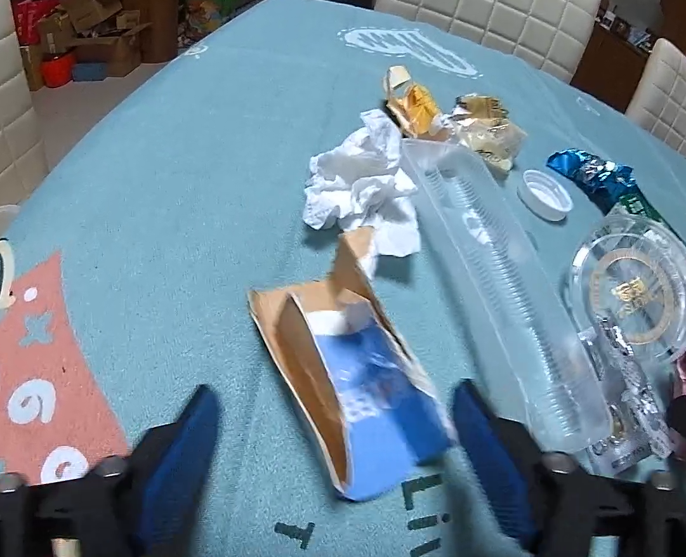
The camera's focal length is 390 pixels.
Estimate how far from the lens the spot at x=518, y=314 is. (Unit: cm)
Estimated at 17.4 cm.
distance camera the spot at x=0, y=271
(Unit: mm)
It's 127 mm away.
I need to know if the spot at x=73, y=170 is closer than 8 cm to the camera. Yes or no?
no
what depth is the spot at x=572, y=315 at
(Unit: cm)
Roughly 18.4 cm from the viewpoint.
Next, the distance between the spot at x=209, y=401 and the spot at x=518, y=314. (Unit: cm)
Somewhere around 14.2 cm.
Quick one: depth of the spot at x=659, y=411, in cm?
It's roughly 12.1 cm from the lens.
